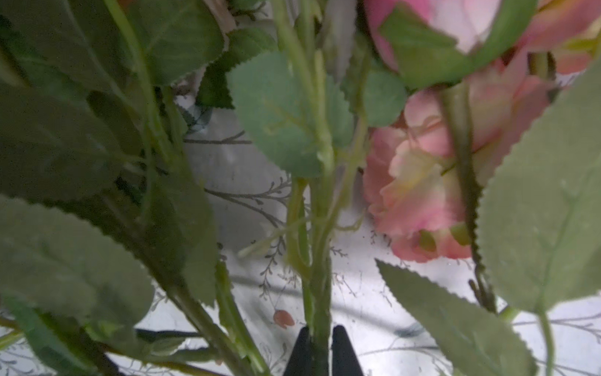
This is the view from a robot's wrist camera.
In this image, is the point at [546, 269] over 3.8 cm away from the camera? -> yes
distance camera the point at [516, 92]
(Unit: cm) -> approx. 6.6 cm
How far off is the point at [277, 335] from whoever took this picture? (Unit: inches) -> approx. 5.3 in
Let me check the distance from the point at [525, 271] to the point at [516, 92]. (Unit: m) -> approx. 0.046 m
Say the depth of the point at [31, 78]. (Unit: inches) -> approx. 3.4 in
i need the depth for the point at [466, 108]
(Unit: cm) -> approx. 6.8 cm
